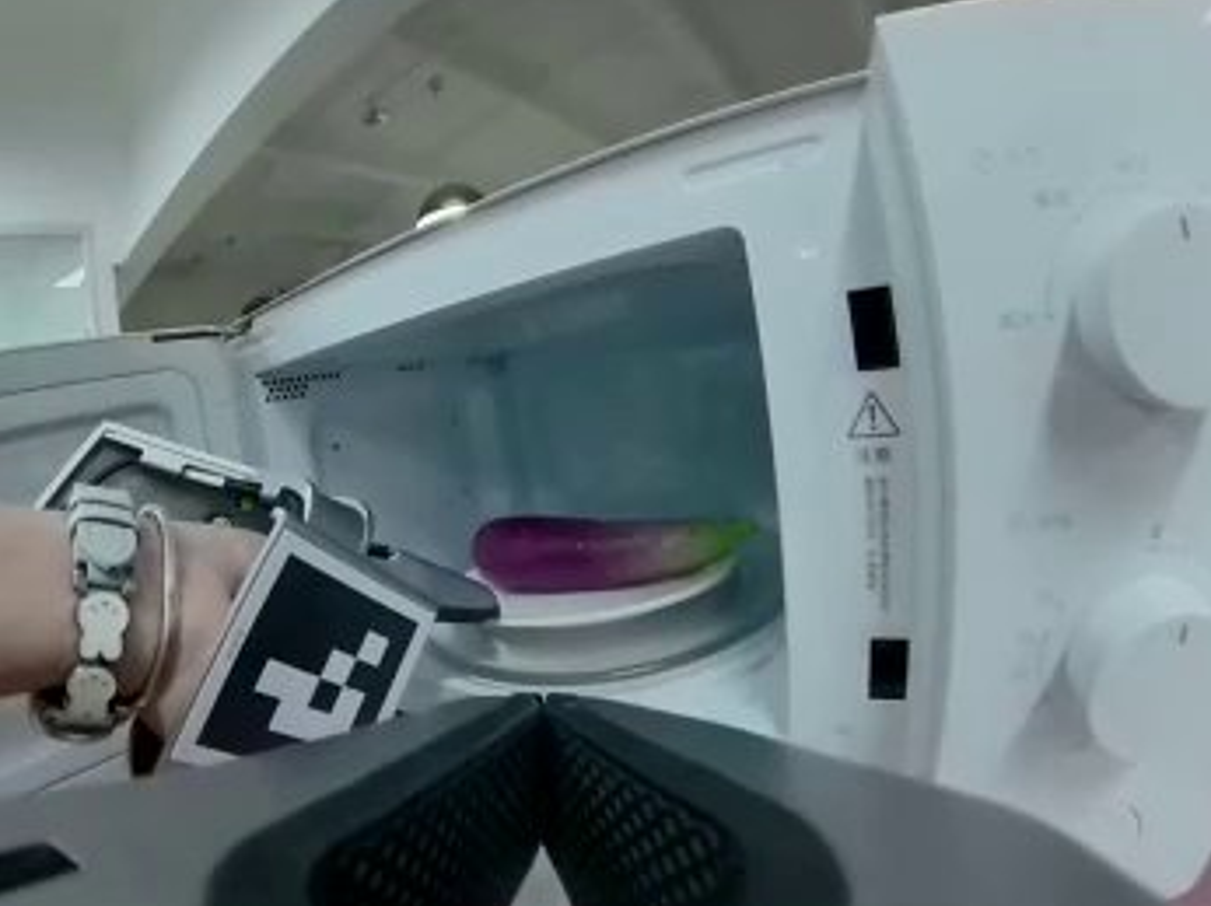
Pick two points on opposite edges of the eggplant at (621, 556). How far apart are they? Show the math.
Actual size ≈ 15.4 cm
Edge pixels: (474, 556), (729, 556)
Size in pixels = 729 − 474 = 255 px
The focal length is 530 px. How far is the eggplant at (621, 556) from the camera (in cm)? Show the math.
Depth = focal length × actual size ÷ size in pixels = 530 × 15.4 ÷ 255 = 32.0 cm
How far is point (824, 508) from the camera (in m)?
0.148
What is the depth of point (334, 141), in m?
3.349
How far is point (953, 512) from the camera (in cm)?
10.4
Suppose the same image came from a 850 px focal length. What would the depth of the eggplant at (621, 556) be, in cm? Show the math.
Depth = focal length × actual size ÷ size in pixels = 850 × 15.4 ÷ 255 = 51.3 cm
